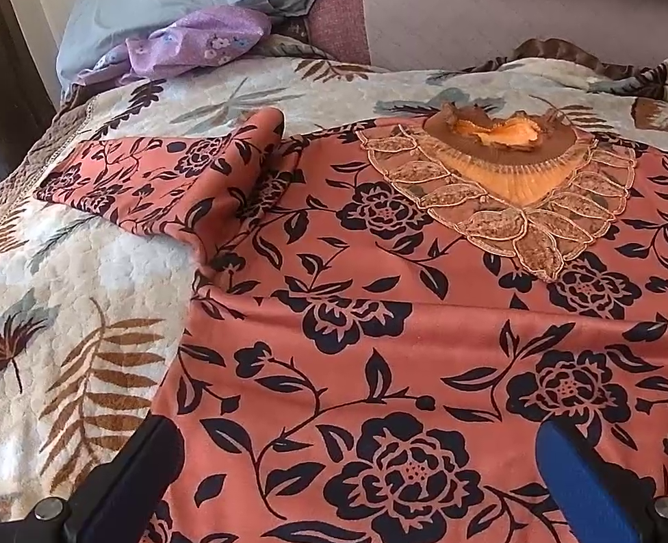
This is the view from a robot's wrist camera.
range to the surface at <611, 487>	6.5 centimetres
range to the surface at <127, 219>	37.3 centimetres
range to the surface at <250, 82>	55.9 centimetres
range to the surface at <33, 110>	88.1 centimetres
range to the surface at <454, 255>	29.1 centimetres
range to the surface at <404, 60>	57.2 centimetres
